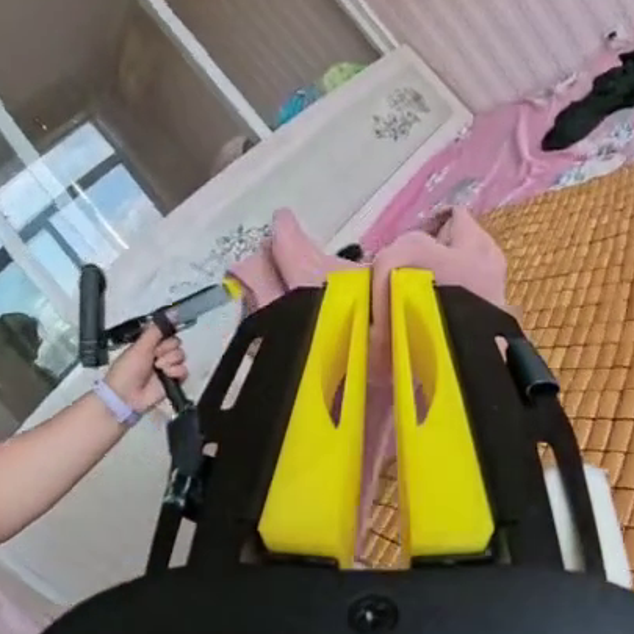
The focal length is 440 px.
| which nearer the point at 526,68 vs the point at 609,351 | the point at 609,351 |
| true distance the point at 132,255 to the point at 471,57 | 1.95 meters |
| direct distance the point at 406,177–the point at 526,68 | 0.89 meters |
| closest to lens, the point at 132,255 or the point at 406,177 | the point at 132,255 |
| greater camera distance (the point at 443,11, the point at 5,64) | the point at 443,11 |
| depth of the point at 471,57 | 1.98 meters |
